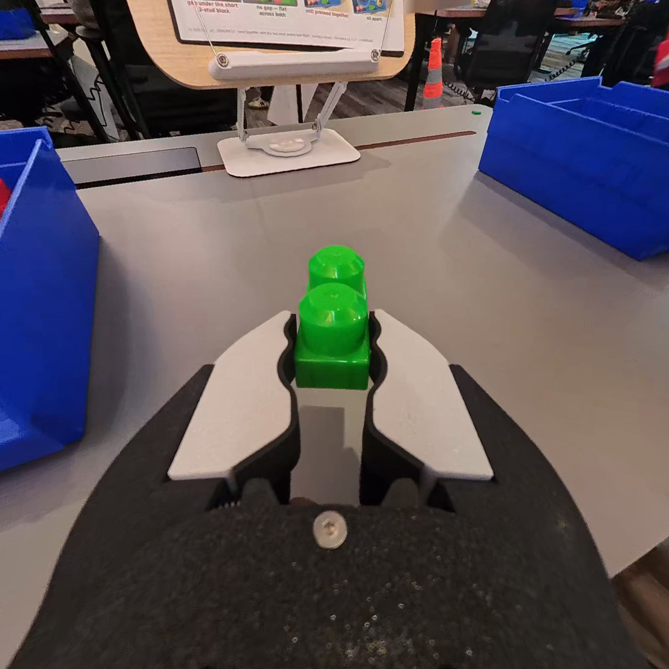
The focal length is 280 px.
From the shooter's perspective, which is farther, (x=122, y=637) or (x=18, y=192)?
(x=18, y=192)

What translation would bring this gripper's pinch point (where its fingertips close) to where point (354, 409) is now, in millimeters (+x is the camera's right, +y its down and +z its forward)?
(16, 64, 60)

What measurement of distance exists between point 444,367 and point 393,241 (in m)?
0.273

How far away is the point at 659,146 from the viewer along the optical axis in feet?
0.867

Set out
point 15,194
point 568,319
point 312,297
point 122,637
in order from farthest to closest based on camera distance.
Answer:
point 568,319 > point 15,194 > point 312,297 > point 122,637

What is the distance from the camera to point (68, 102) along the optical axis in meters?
1.909

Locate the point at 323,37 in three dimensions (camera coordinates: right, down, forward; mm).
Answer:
(-14, -367, 346)

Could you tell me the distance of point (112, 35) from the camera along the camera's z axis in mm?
1044

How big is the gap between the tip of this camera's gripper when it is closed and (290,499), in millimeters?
114

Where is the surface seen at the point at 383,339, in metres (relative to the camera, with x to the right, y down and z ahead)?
(0.018, 0.002, 0.106)

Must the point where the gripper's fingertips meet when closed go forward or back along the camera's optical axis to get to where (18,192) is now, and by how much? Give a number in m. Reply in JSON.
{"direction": "forward", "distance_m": 0.042}

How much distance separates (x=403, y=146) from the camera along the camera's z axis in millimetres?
522

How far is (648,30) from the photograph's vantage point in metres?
2.247

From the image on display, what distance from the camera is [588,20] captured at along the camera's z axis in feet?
7.463

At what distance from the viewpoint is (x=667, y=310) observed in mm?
268

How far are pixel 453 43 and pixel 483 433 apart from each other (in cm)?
518.2

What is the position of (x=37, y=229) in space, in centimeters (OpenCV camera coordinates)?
(-20.8, -7.3, 19.6)

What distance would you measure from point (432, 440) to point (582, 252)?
0.387m

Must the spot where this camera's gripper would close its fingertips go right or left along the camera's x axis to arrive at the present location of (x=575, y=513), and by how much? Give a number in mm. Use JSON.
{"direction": "right", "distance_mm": 48}

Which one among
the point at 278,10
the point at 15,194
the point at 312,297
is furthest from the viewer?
the point at 278,10

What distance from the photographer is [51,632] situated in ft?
0.136

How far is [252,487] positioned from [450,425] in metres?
0.050

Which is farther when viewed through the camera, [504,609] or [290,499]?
[290,499]

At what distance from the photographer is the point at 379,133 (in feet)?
1.835

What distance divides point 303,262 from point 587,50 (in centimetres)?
640.6

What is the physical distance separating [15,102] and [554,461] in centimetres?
290.0

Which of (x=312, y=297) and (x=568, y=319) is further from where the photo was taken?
(x=568, y=319)
